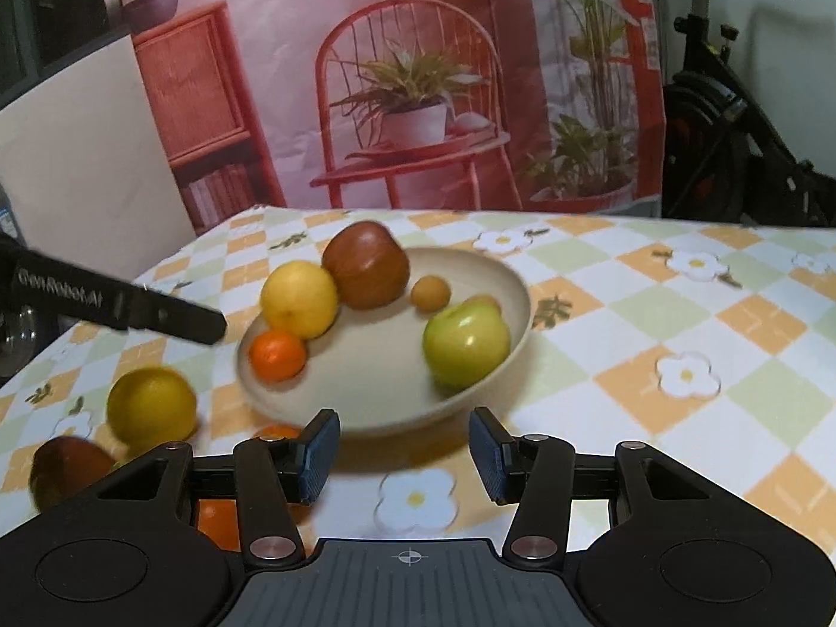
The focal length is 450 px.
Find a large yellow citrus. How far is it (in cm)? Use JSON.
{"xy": [298, 300], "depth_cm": 28.4}
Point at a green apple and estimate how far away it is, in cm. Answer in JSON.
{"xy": [467, 344], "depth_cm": 22.4}
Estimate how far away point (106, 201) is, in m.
1.023
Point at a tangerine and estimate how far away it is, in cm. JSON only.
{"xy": [278, 354], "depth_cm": 26.8}
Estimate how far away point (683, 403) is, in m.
0.198
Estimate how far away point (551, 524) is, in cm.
6.2
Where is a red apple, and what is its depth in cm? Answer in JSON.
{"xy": [366, 267], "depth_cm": 30.3}
